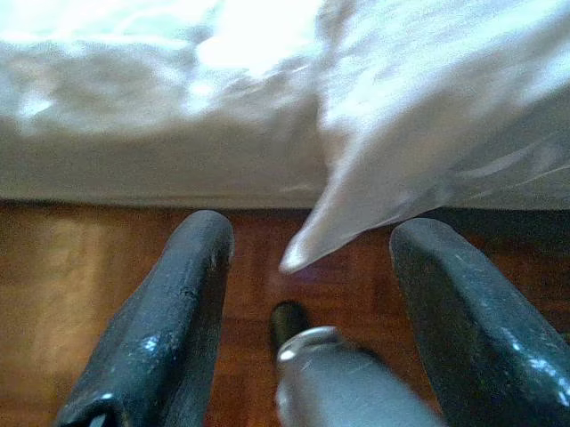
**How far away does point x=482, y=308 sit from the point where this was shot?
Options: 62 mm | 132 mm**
62 mm

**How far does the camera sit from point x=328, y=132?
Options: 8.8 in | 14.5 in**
8.8 in

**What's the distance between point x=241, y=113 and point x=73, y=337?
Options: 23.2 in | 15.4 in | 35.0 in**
23.2 in

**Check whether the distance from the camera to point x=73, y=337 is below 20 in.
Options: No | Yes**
No

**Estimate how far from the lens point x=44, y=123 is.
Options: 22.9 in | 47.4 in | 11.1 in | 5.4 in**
11.1 in

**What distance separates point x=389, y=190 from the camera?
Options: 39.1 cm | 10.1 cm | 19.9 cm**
19.9 cm

